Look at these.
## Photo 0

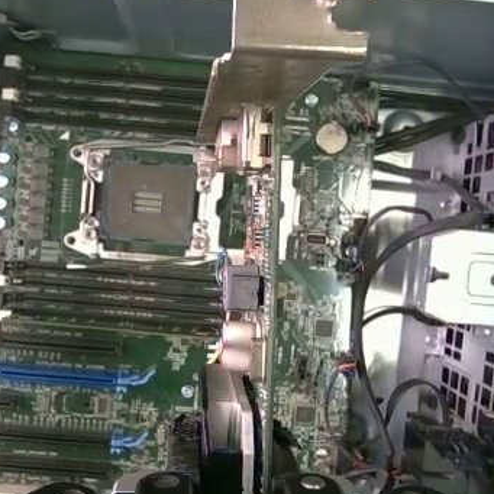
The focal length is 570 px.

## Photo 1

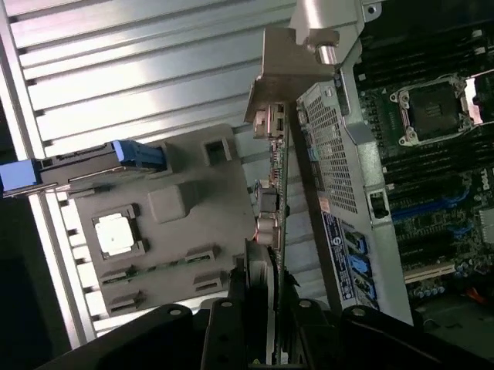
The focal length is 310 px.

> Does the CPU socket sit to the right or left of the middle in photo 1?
Right
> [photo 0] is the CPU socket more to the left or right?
Left
